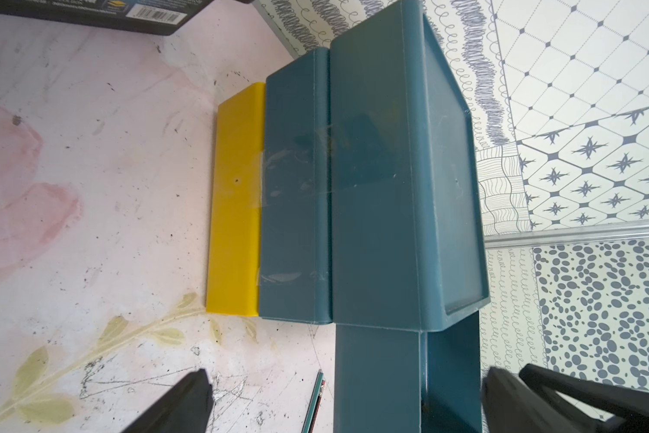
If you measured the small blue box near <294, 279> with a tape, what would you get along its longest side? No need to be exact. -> 197 mm
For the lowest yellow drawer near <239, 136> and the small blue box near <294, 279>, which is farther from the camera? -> the lowest yellow drawer
